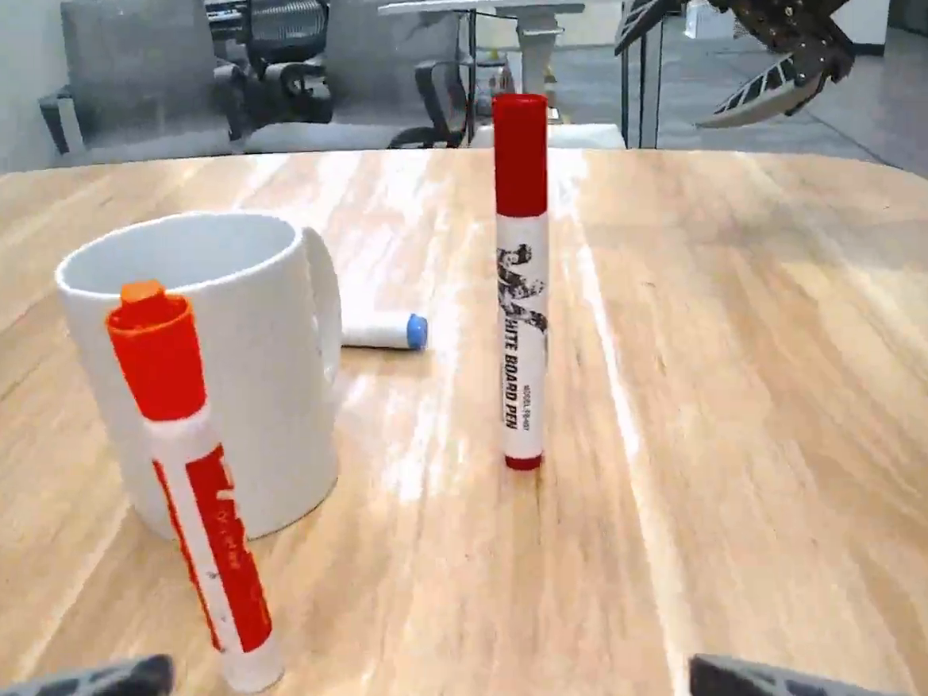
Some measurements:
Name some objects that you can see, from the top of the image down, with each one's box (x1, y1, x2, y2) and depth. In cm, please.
- red whiteboard marker: [492, 95, 549, 470], 23.1 cm
- white mug: [56, 211, 341, 538], 23.7 cm
- orange marker: [106, 282, 282, 694], 15.6 cm

